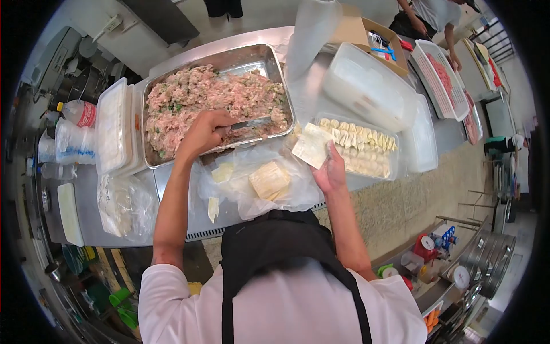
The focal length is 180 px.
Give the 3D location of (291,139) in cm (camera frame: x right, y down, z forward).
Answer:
(4.8, -9.2, 50.5)

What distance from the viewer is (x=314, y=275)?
0.219 metres

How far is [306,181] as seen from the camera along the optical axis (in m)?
0.490

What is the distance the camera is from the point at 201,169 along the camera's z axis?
50.6cm

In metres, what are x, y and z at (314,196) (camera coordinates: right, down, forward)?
(0.115, 0.071, 0.497)

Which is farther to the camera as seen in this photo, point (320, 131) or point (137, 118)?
point (137, 118)

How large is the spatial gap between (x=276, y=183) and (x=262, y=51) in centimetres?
42.5

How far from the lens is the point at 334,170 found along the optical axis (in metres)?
0.368

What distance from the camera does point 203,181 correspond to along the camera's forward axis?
51.1cm

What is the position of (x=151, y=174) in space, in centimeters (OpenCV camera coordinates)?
(-44.5, 1.2, 52.3)

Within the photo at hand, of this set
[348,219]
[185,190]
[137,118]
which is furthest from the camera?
[137,118]

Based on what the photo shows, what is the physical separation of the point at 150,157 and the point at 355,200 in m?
1.546

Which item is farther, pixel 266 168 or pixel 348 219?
pixel 266 168

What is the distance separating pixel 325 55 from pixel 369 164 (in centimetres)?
44.8

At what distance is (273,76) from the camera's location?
501 mm

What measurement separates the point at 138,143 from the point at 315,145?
565 millimetres

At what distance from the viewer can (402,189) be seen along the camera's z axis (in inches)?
59.56

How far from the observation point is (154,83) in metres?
0.467

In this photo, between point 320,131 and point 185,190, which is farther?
point 320,131

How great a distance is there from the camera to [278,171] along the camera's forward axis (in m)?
0.492

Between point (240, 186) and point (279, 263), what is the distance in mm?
295

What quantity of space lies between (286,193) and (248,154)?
160mm

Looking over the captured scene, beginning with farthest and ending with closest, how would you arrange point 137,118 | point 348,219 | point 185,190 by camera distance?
point 137,118 > point 348,219 > point 185,190
